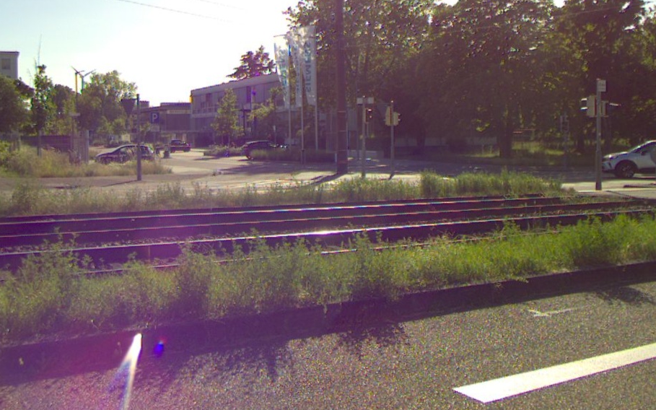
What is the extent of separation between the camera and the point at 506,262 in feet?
24.3

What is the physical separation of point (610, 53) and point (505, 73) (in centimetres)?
703

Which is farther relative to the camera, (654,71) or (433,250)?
(654,71)

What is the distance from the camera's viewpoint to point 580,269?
25.6 feet

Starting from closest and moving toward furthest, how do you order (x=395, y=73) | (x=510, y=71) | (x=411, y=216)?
(x=411, y=216)
(x=510, y=71)
(x=395, y=73)

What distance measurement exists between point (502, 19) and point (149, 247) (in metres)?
42.5

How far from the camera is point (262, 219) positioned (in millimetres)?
11846

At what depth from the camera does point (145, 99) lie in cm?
3466

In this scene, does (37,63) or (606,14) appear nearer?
(37,63)

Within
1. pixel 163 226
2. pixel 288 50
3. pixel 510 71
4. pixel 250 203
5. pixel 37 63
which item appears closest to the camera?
pixel 163 226

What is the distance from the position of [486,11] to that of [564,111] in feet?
27.3

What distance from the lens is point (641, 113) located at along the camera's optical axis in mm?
58387

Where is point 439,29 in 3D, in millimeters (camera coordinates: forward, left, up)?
(48384, -7400, 11410)

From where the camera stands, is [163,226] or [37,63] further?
[37,63]

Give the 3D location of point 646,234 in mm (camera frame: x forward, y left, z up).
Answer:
(8887, -3648, -303)

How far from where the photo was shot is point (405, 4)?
62.5 meters

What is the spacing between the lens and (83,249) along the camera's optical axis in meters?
8.40

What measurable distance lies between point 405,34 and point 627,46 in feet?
56.6

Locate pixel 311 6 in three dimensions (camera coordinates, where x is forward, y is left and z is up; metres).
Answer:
(65.37, 1.60, 17.82)

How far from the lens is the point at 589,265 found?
7893 millimetres

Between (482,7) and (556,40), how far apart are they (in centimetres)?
721

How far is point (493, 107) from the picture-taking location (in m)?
46.8

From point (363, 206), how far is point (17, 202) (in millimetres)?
6918
